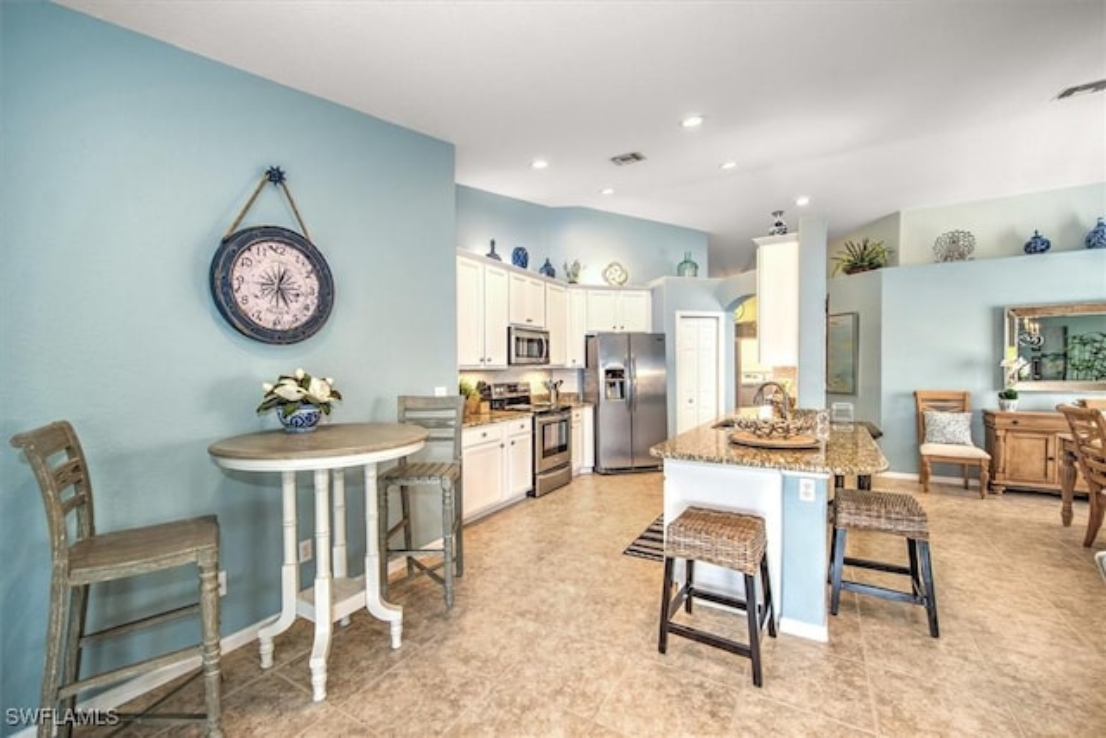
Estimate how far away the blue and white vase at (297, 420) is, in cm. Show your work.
Opposite edges: (278, 419), (323, 413)
Physical size ≈ 22.7 cm
Size in the image = √((323 - 278)² + (419 - 413)²) = 45 px
Focal length ≈ 470 px
Distance = focal length × physical size / size in the image = 470 × 22.7 / 45 = 237.1 cm
